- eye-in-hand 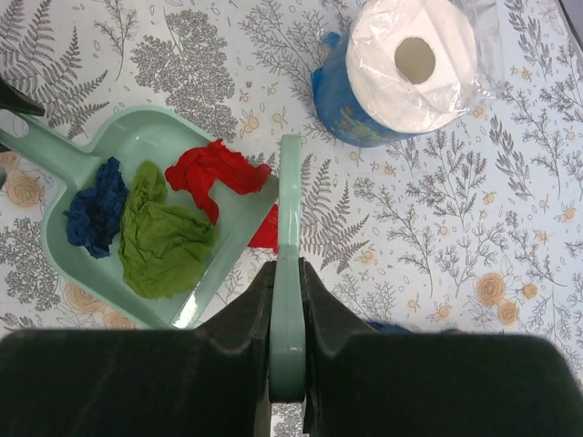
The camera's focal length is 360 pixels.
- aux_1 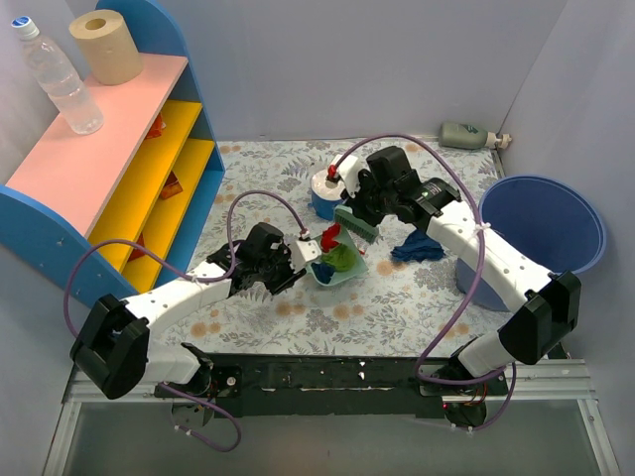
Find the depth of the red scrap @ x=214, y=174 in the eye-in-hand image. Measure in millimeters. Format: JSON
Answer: {"result_mm": 254}
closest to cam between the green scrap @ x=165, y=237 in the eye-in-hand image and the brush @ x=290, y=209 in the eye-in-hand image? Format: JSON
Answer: {"result": "brush"}
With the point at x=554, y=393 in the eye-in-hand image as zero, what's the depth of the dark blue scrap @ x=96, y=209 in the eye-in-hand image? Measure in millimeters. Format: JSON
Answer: {"result_mm": 222}
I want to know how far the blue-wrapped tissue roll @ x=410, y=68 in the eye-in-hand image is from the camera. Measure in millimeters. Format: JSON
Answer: {"result_mm": 270}
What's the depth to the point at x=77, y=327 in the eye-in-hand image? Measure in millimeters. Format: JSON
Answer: {"result_mm": 333}
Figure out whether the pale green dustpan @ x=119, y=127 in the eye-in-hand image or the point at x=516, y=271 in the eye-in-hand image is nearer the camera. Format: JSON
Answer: {"result": "pale green dustpan @ x=119, y=127 in the eye-in-hand image"}
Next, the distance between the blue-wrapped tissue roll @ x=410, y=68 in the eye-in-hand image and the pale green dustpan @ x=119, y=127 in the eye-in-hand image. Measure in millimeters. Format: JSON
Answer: {"result_mm": 218}
